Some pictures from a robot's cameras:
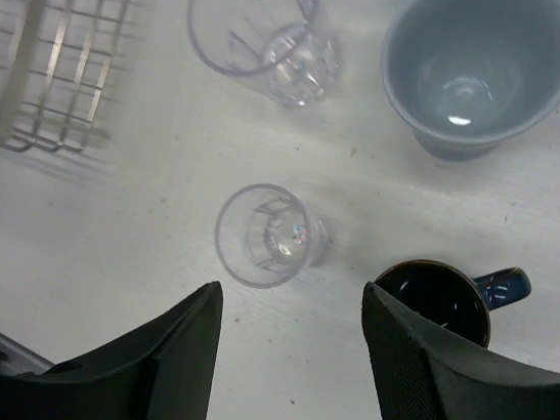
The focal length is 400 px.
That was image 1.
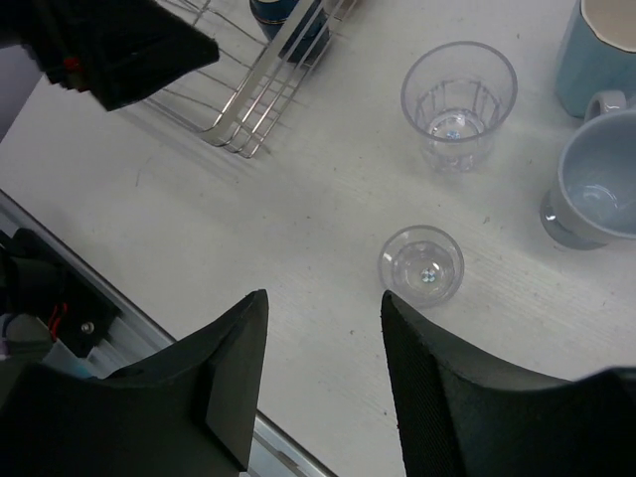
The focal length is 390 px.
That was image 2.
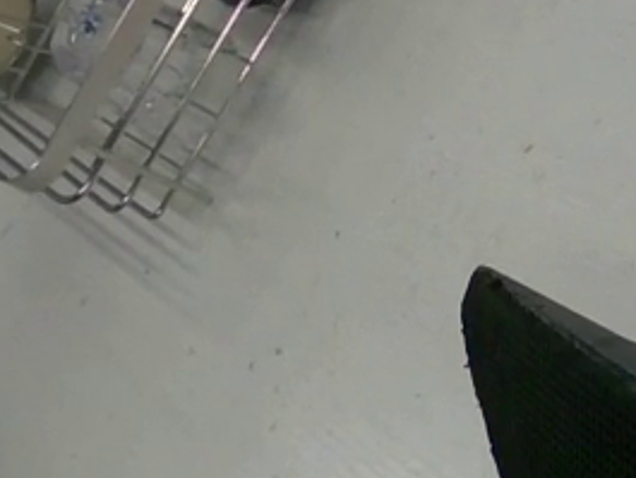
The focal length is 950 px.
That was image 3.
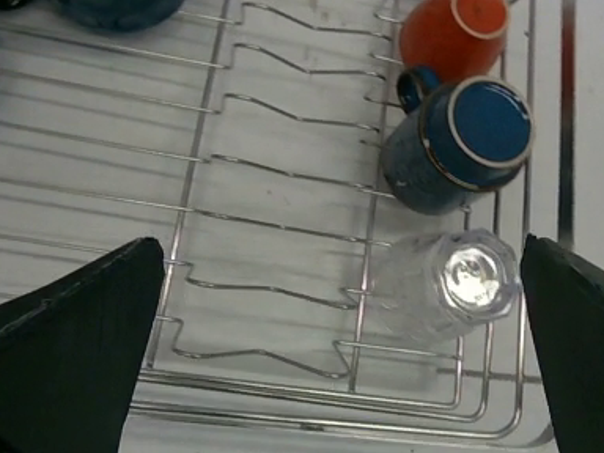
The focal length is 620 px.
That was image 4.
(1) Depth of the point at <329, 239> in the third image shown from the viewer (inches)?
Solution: around 16.4 in
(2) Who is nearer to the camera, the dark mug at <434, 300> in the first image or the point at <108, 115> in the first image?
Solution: the dark mug at <434, 300> in the first image
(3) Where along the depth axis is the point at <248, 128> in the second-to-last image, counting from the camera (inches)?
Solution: around 18.3 in
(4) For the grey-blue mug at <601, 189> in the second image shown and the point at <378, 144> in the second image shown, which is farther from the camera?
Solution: the point at <378, 144> in the second image shown
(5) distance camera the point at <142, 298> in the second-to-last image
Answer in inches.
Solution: around 18.5 in
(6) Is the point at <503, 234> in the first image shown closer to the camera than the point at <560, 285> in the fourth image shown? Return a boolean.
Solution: false
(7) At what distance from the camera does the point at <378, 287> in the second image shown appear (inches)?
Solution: around 14.6 in
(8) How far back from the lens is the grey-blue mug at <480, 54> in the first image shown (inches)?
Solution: around 8.9 in
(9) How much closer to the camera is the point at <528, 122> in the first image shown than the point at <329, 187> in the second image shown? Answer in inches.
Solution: 8.9 in
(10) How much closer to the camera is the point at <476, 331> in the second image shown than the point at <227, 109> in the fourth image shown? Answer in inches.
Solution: 2.1 in
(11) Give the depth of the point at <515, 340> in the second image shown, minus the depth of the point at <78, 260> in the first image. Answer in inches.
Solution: -2.3 in
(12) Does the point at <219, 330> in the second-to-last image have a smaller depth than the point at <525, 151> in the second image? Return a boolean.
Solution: false
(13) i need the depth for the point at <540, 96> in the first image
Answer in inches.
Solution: around 7.2 in
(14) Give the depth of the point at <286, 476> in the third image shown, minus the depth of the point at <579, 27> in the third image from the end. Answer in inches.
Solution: 5.2 in
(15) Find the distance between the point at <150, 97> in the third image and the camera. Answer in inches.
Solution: around 20.0 in
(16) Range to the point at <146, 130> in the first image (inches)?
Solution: around 14.5 in
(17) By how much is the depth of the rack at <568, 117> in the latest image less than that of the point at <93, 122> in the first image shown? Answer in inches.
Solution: 3.4 in
